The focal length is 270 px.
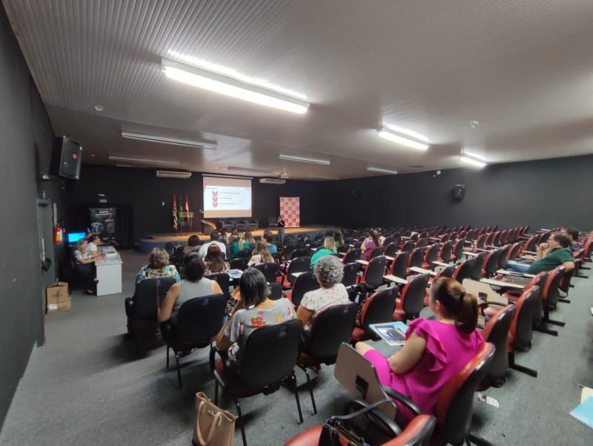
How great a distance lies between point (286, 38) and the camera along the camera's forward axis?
264cm

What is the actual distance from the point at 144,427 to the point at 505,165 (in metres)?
13.3

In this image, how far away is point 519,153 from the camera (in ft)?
27.6

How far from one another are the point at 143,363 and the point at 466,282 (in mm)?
3662

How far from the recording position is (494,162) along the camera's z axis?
1023cm

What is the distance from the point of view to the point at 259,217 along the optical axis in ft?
52.6

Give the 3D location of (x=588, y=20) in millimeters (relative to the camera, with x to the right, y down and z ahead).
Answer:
(2543, -1764, 2336)

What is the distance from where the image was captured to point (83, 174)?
10852 millimetres

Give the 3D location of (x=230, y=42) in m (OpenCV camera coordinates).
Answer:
(-0.67, -1.82, 2.70)

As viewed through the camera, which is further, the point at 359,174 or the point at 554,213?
the point at 359,174

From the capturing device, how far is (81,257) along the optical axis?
18.1ft

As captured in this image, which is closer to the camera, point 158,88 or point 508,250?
point 158,88

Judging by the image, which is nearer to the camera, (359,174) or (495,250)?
(495,250)

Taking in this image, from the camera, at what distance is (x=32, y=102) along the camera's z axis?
345 centimetres

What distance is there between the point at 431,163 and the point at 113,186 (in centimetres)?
1328

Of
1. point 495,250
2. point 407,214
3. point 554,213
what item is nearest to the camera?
point 495,250

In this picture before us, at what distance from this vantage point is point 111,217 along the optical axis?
11312 mm

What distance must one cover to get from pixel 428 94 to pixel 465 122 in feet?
6.20

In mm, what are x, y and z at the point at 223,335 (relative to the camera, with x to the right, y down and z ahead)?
(-559, 857, 2051)

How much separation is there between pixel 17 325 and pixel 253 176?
13393mm

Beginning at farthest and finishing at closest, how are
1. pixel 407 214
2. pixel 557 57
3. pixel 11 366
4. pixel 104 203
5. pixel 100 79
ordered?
pixel 407 214
pixel 104 203
pixel 100 79
pixel 557 57
pixel 11 366

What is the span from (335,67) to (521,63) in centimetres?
210

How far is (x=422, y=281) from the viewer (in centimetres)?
293
